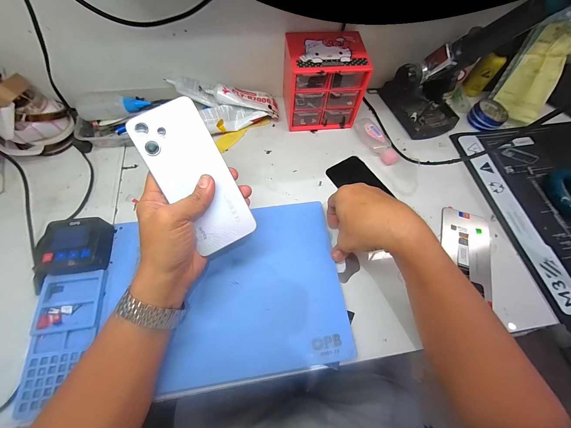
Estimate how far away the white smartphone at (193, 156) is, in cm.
27.8
